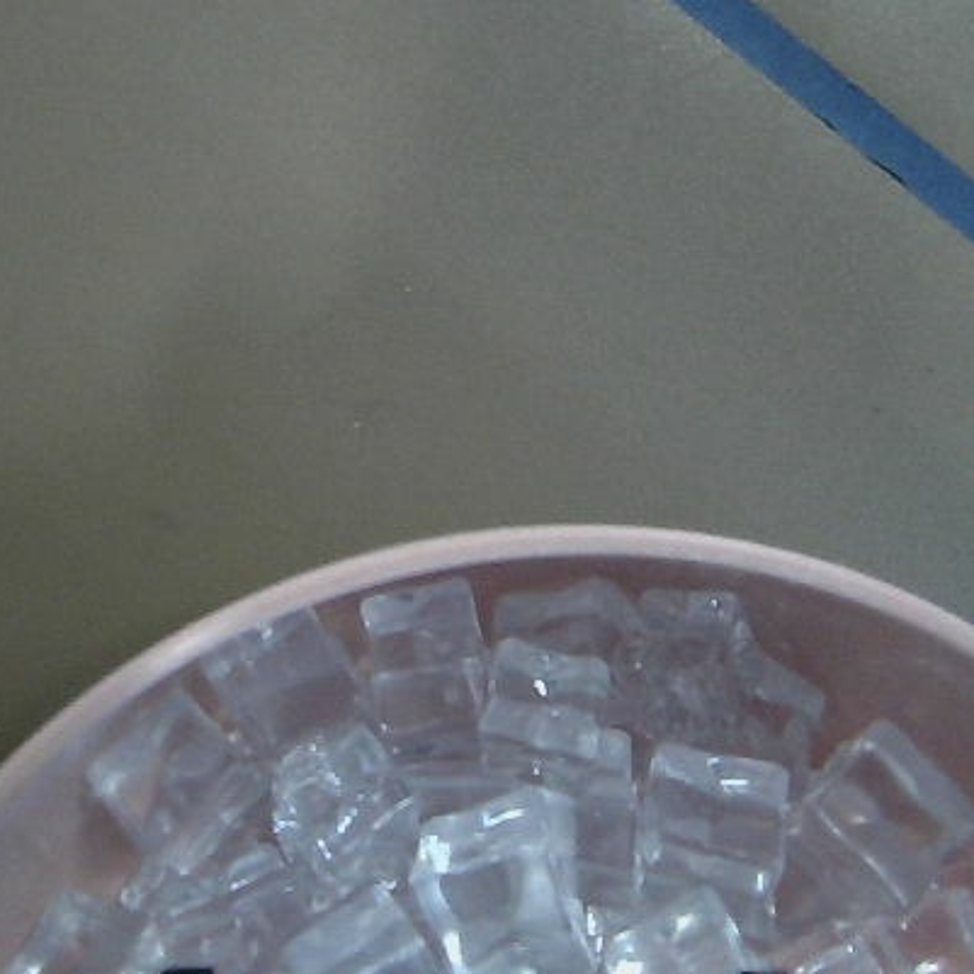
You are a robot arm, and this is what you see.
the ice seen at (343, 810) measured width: 2.3 centimeters
